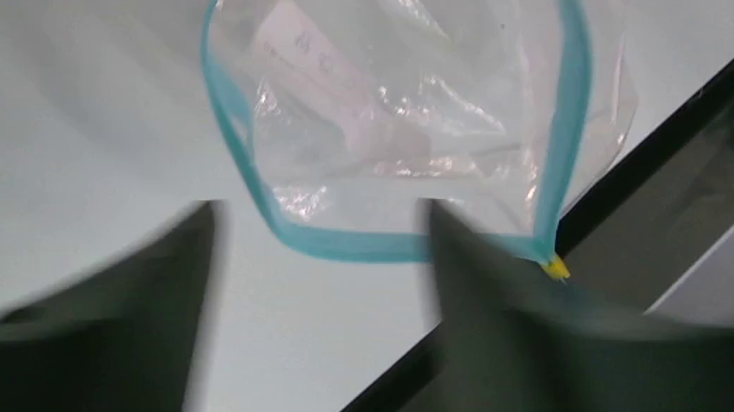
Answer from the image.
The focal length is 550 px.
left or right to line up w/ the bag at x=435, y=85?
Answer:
Right.
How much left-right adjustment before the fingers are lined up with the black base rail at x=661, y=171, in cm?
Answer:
Right: 25.2 centimetres.
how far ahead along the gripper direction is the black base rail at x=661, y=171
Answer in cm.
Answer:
15.4 centimetres.
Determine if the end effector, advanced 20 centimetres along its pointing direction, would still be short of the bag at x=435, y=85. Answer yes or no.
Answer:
No.
